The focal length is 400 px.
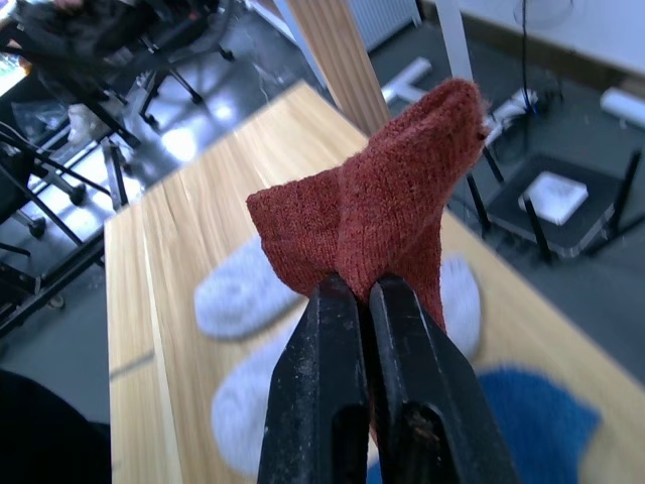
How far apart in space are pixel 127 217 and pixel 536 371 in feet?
1.43

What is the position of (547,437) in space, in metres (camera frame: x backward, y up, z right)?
(-0.172, -0.085, 0.099)

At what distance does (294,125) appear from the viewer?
1.363 feet

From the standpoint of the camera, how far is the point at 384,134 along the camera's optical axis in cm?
10.1

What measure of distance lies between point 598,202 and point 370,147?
945mm

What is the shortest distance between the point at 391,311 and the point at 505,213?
3.102ft

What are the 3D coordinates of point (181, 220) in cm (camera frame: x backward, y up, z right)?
(-40.4, 2.5, -14.5)

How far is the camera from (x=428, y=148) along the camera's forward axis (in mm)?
91

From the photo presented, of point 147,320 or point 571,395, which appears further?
point 147,320

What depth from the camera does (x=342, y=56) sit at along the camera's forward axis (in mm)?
348

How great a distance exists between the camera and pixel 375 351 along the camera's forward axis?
0.233ft

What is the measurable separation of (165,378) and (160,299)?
3.10 inches

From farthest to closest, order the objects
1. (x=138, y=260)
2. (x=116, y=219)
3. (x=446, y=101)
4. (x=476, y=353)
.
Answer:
(x=116, y=219) > (x=138, y=260) > (x=476, y=353) > (x=446, y=101)

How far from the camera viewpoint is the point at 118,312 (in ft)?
1.19

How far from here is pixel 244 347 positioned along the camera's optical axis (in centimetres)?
27.9

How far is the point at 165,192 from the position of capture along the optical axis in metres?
0.45

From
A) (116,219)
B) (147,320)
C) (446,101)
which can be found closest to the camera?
(446,101)

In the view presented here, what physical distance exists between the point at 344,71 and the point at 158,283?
260mm

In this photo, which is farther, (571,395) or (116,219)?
(116,219)

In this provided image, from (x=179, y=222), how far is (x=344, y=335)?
37.0 centimetres

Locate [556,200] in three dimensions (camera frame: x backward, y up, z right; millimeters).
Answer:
(-880, 101, 529)

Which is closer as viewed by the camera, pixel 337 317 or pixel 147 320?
pixel 337 317

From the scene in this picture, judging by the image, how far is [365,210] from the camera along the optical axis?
95 mm
